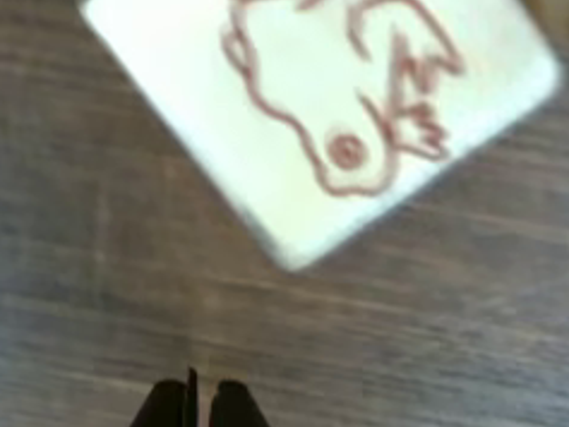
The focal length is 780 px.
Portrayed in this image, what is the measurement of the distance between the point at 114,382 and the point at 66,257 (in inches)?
0.73

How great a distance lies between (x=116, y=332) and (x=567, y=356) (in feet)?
0.194

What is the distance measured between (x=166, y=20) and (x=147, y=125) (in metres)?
0.035

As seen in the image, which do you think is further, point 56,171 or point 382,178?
point 56,171

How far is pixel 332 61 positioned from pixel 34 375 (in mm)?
66

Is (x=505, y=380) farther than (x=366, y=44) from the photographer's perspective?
Yes

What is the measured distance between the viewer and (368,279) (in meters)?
0.103

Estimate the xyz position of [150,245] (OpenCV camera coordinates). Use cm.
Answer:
(-1.8, 0.4, 10.0)

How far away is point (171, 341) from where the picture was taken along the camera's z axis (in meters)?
0.105

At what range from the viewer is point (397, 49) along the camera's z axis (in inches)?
2.51

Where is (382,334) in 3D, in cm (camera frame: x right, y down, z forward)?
(1.2, 1.6, 10.6)

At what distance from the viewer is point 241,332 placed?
0.105 metres

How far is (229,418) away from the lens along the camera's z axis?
0.083 meters

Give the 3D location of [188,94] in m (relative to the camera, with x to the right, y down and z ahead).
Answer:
(-0.008, -0.010, 0.064)

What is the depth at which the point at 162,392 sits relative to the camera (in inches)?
3.49

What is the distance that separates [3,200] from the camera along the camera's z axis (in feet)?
0.320

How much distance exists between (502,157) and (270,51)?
4.6 cm

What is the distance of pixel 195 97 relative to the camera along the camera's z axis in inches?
2.52

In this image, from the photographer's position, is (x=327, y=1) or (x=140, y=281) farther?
(x=140, y=281)

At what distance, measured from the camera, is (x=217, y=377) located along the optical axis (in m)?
0.106
